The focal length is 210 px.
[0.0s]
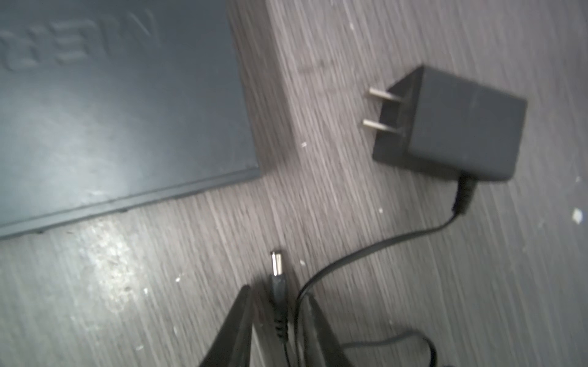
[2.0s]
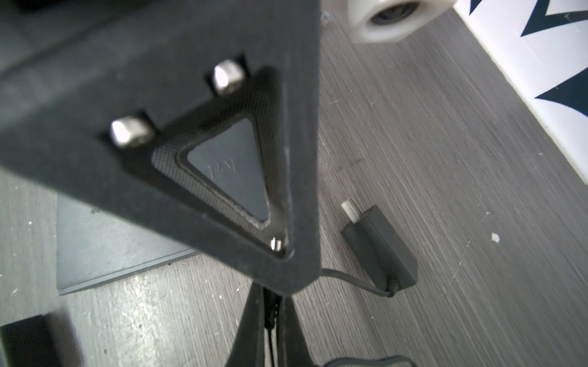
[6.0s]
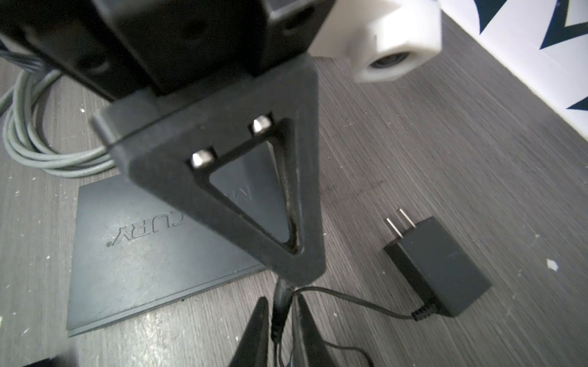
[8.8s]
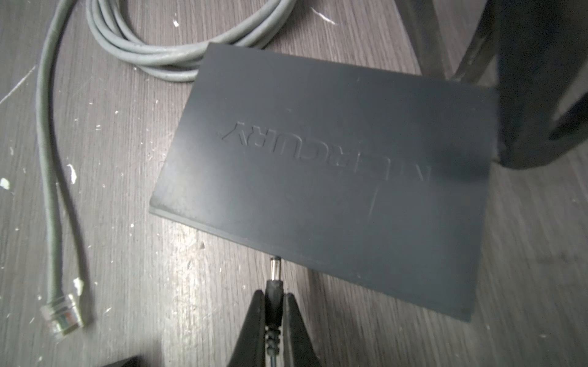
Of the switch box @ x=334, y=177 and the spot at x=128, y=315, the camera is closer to the switch box @ x=334, y=177.
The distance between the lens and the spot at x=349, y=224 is 98 millimetres.
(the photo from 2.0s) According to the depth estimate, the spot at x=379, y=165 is 195 millimetres from the camera.
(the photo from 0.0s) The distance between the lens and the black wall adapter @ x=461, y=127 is 84 millimetres.
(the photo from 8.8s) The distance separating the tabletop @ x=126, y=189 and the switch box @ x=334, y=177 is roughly 142 millimetres.
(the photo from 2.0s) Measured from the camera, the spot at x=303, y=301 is 163 millimetres away.
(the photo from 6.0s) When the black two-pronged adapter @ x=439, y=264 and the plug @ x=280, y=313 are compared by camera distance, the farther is the black two-pronged adapter.
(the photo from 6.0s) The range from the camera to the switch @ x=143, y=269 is 143 millimetres.
